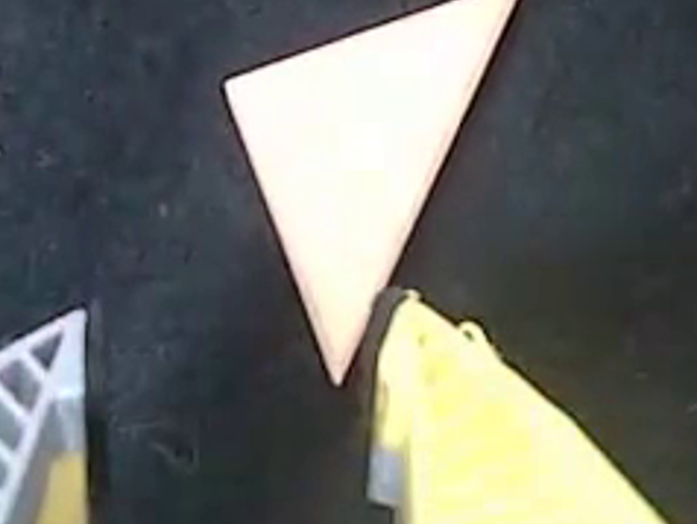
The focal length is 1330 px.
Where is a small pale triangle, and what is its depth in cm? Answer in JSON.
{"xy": [364, 144], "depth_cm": 15.4}
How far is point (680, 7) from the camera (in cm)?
15.5
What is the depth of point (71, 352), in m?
0.125
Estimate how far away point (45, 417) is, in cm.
11.5
